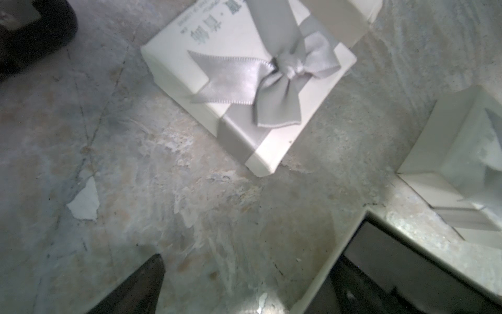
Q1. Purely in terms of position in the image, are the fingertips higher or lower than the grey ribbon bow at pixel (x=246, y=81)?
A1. Lower.

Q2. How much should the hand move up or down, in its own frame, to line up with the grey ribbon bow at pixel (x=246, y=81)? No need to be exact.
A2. 8 cm up.

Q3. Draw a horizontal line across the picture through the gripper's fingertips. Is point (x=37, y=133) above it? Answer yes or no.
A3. Yes.

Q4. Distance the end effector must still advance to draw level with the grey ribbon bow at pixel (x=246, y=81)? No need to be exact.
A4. About 2 cm.

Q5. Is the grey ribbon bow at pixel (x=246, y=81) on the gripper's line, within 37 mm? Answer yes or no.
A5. No.

